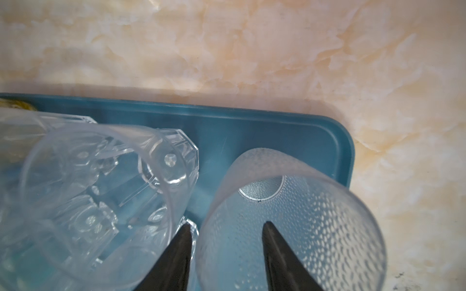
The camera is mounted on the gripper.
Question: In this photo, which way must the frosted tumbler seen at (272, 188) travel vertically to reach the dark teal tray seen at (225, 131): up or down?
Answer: Up

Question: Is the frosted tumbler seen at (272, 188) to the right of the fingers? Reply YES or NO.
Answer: YES

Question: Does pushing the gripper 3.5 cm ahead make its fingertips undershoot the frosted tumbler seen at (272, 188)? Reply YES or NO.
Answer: YES

